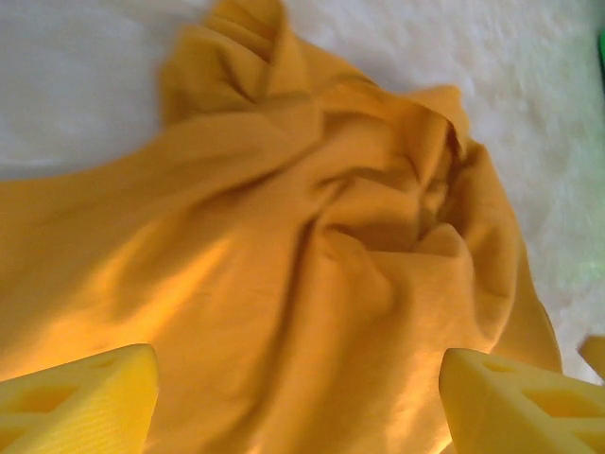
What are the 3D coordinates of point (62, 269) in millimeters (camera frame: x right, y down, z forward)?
(-101, 17, 160)

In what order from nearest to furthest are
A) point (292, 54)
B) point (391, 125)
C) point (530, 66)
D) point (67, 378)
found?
point (67, 378), point (292, 54), point (391, 125), point (530, 66)

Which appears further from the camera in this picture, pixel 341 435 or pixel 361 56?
pixel 361 56

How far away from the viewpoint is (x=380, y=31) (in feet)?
0.965

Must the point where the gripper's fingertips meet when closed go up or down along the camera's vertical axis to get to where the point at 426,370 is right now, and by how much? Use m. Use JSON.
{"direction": "down", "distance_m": 0.034}

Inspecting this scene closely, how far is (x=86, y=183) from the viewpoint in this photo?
0.592ft

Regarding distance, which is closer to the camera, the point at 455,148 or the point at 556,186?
the point at 455,148

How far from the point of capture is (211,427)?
182 mm

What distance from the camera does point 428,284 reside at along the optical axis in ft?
0.606

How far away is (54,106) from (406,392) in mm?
228

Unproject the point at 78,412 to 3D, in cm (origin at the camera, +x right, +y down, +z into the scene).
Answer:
(-3.7, 3.1, 6.3)

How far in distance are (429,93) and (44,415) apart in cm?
23.3

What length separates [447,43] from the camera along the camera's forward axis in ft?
1.082

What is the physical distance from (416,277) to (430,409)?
0.219ft

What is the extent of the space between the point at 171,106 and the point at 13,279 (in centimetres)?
11.6

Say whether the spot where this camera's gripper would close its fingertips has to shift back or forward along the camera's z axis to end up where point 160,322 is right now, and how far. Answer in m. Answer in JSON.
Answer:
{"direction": "forward", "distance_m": 0.073}

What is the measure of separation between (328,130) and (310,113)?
0.072ft

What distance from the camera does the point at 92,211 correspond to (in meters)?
0.173

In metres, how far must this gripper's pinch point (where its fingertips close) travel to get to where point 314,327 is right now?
0.104

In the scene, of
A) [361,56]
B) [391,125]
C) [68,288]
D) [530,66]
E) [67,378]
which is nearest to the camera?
[67,378]

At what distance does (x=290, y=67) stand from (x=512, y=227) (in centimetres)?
17.1

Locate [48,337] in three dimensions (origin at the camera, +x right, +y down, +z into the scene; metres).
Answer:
(-0.101, 0.044, 0.150)

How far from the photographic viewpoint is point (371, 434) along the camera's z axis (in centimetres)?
18.2

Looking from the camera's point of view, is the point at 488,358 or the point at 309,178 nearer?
the point at 488,358

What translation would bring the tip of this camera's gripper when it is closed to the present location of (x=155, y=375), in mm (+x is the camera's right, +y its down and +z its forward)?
(-37, 3, 0)

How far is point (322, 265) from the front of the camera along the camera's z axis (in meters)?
0.202

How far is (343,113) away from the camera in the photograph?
236 millimetres
